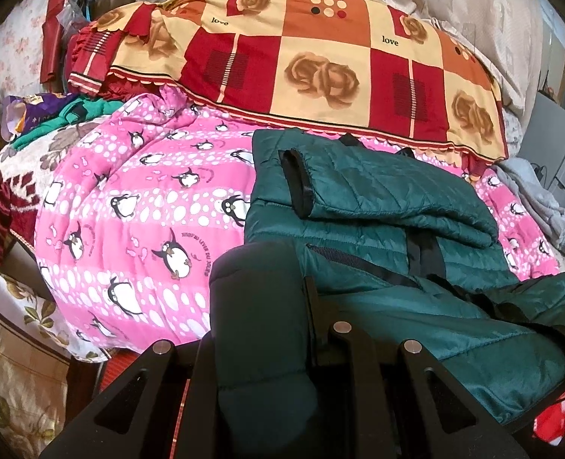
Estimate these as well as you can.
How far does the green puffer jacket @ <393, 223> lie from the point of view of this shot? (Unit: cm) 26.7
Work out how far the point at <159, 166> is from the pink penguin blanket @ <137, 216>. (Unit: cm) 12.9
